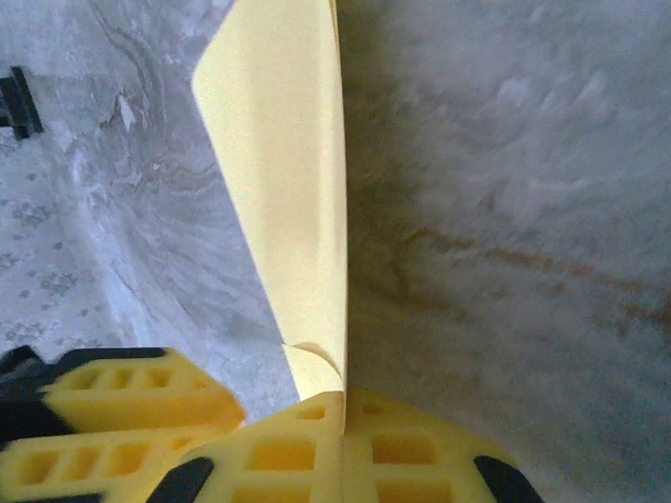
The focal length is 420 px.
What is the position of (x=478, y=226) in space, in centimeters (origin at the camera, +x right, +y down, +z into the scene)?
(2.7, -0.5, 7.9)

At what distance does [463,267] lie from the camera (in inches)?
3.35

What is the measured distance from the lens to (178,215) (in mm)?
210

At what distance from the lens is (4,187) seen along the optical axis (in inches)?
24.99

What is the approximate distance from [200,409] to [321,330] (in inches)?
1.96

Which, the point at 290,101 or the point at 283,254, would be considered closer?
the point at 290,101

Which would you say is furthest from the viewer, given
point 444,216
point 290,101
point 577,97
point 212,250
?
point 212,250

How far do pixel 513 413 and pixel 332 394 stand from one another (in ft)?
0.12

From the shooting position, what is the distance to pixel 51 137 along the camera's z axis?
17.66 inches

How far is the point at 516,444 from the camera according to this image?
0.291 feet

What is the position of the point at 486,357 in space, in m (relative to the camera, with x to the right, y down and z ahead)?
(0.032, 0.022, 0.088)

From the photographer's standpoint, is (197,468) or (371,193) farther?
(371,193)

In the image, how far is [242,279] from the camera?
0.568ft

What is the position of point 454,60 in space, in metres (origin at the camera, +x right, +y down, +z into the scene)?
(0.020, -0.033, 0.072)

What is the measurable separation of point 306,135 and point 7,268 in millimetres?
716

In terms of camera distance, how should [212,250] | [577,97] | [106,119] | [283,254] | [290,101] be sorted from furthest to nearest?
[106,119]
[212,250]
[283,254]
[290,101]
[577,97]

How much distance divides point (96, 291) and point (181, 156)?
47.6 centimetres

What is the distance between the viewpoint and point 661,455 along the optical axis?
6.6 centimetres

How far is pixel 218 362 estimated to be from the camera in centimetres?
23.8

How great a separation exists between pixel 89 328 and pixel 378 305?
0.72m

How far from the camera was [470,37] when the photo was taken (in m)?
0.07

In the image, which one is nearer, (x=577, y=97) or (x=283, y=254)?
(x=577, y=97)

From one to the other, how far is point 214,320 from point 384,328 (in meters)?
0.13
